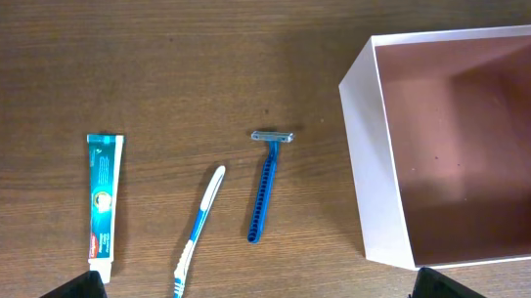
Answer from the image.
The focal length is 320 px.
Input: If the gripper moved sideways into the toothpaste tube, which side of the gripper, left or right, would trail behind the contact, as the camera sees it?
Output: right
Input: To get farther from the toothpaste tube, which way should the gripper slide sideways in the camera's view, left or right?
Output: right
